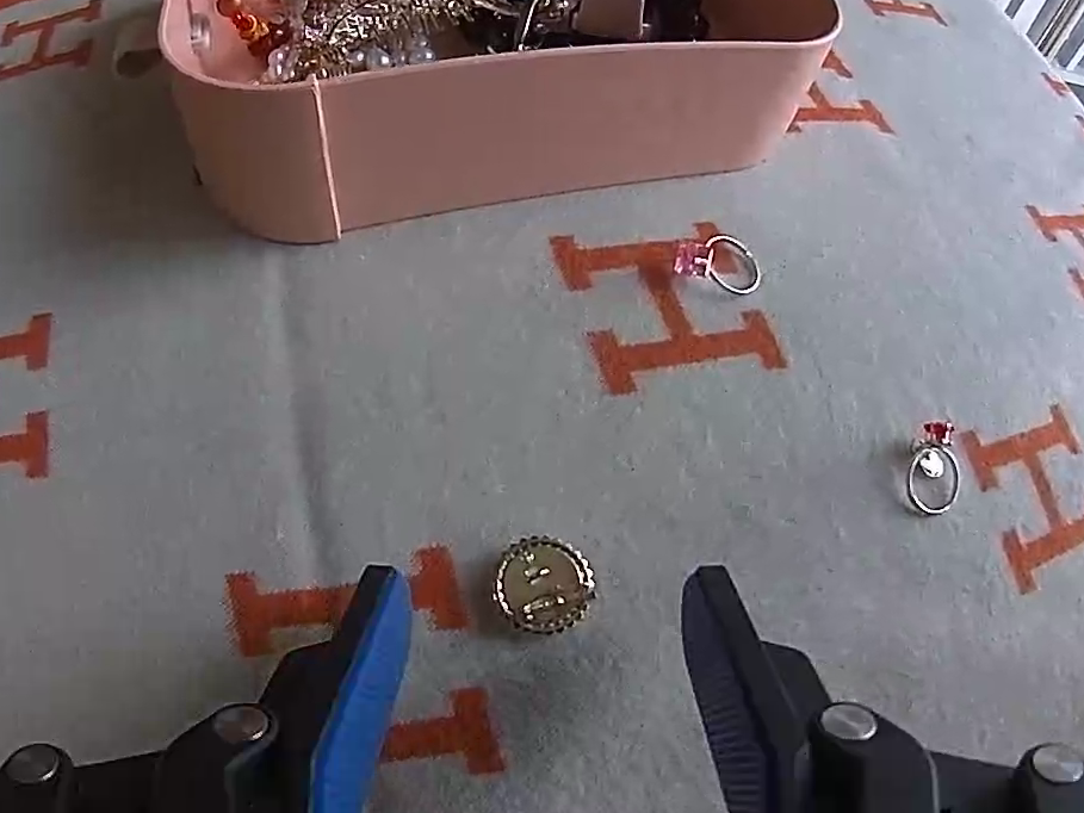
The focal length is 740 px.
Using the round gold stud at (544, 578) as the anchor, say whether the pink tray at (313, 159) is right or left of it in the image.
Left
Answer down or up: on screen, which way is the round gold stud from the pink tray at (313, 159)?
Down
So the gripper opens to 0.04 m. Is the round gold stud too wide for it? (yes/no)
No
